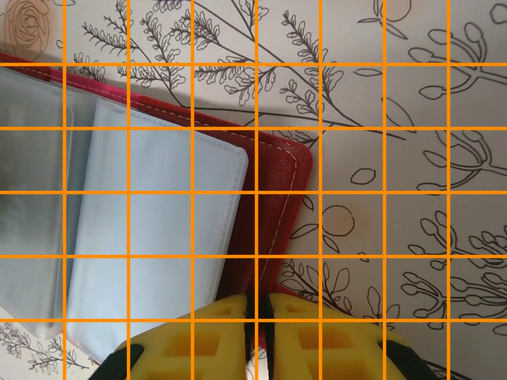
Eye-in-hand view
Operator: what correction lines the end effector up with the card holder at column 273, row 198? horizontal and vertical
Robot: Move the gripper 0.004 metres right and 0.033 metres up.
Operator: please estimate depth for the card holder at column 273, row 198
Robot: Looks like 0.087 metres.
